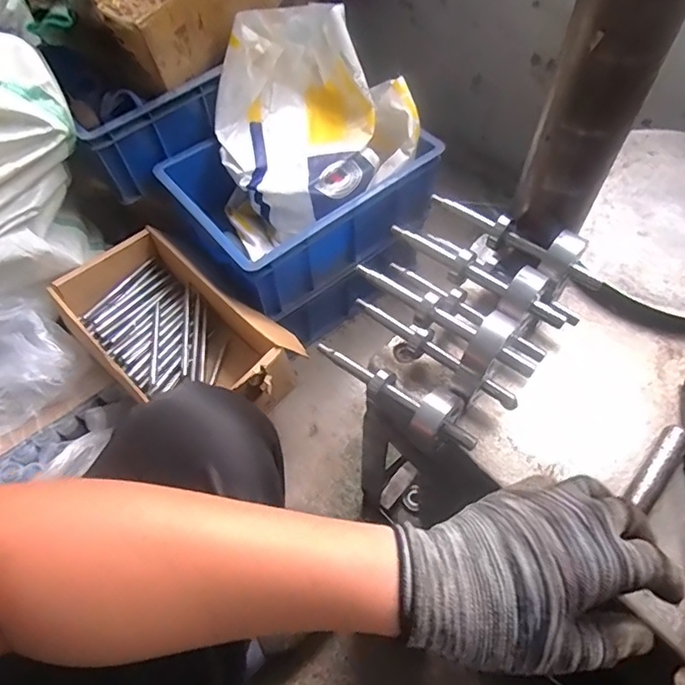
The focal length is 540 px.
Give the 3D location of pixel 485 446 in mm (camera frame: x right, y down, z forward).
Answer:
(120, 88, 456)

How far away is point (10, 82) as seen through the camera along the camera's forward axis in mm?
707

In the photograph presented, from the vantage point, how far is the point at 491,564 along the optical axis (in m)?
0.294

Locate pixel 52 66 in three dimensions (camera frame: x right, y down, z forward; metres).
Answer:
(-0.445, -0.424, 0.829)

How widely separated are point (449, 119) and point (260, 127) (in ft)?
1.695

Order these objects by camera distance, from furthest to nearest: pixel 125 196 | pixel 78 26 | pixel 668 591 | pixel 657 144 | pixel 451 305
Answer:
pixel 125 196 > pixel 78 26 > pixel 657 144 > pixel 451 305 > pixel 668 591

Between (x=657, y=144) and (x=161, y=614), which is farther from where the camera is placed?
(x=657, y=144)

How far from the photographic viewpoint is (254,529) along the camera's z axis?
0.319 m

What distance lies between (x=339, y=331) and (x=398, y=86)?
0.438 meters

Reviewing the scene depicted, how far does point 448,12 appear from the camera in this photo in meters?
1.094

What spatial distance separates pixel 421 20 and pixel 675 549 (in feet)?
3.723

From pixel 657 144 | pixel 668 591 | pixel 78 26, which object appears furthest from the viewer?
pixel 78 26

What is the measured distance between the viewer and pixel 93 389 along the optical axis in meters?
0.855

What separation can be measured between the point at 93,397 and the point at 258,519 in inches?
24.95

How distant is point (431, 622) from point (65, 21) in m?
0.862

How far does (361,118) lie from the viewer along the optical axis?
909 mm

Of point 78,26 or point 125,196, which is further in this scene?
point 125,196

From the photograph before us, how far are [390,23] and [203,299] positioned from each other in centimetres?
76.9

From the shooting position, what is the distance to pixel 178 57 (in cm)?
80.4

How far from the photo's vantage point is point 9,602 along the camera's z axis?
0.292 m

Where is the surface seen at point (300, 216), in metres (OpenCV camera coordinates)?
(-0.070, -0.208, 0.889)

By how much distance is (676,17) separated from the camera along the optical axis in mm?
315

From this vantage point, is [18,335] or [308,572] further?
[18,335]
